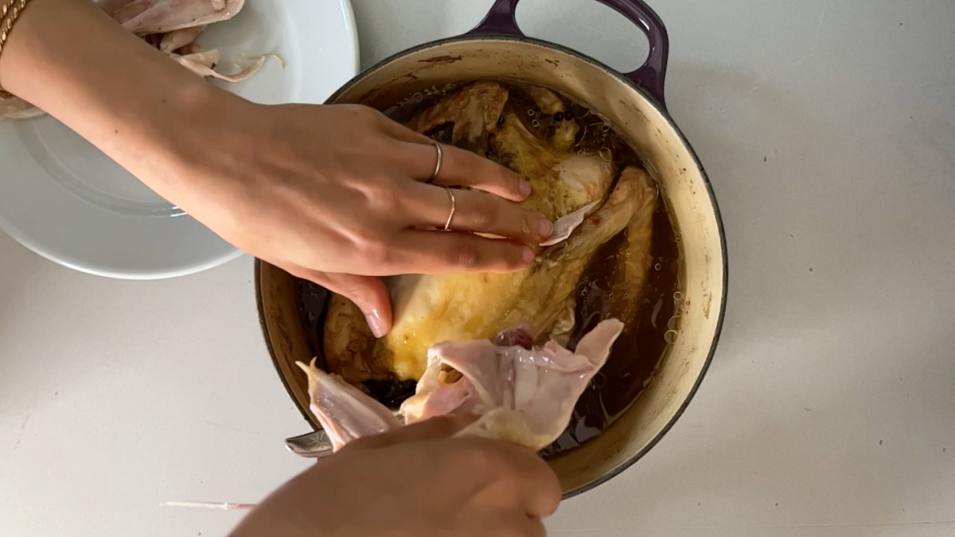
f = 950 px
- further back: the raw chicken skin at <476, 388> or pixel <391, 311>: Pixel <391, 311>
- the chicken carcass at <495, 291> depth value: 535 millimeters
- the pot rim at <683, 142> z-depth: 503 millimeters
- camera range to pixel <44, 395>: 600 millimeters
- real distance the chicken carcass at <495, 291> to the pot rim at <683, 142>: 132 millimeters
- depth to pixel <31, 399>: 601 millimeters
- estimated depth of pixel <95, 289>: 606 millimeters
